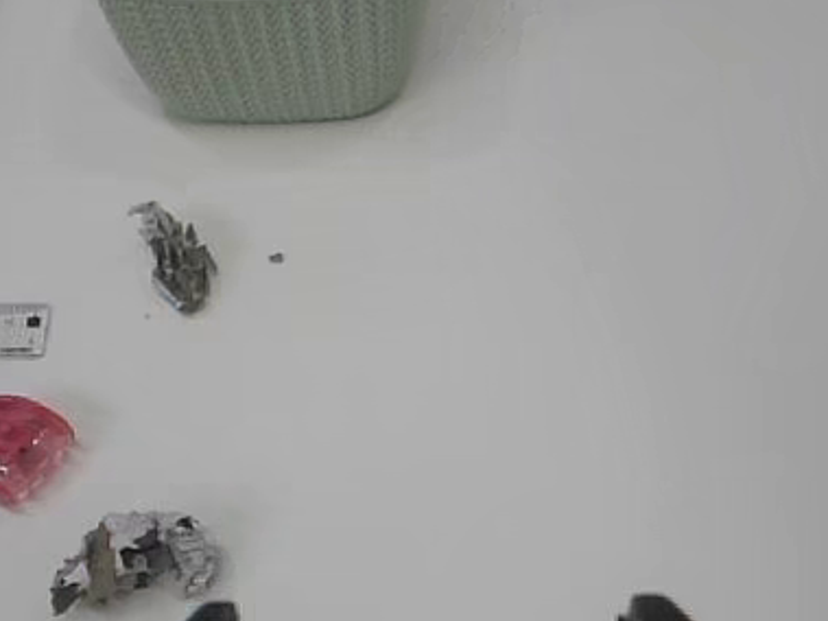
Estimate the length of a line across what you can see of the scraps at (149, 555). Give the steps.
Actual size ~ 5.2 cm
Endpoints: (58, 568), (216, 547)
Apparent size = sqrt((216 - 58)**2 + (568 - 547)**2) = 159 px
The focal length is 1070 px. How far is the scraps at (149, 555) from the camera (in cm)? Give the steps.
Depth = focal length * actual size / apparent size = 1070 * 5.2 / 159 = 35.0 cm
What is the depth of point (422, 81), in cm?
53.2
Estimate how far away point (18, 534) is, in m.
0.39
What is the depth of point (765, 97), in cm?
51.2
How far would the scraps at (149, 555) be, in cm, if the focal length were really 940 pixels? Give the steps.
Depth = focal length * actual size / apparent size = 940 * 5.2 / 159 = 30.7 cm
